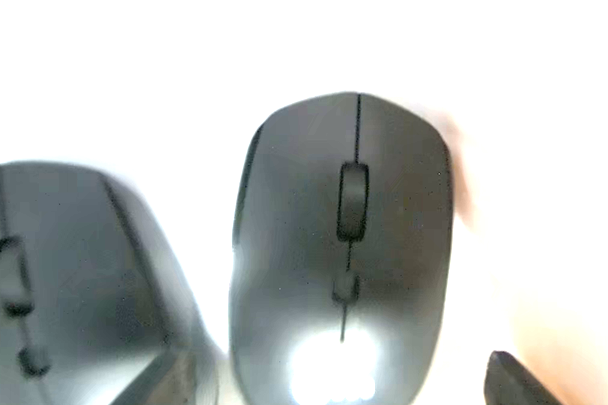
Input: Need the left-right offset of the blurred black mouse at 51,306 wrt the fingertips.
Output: 0.073m to the left.
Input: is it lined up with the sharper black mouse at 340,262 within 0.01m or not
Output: No.
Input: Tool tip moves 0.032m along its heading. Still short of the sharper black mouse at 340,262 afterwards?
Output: No.
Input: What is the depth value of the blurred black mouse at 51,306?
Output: 0.102m.
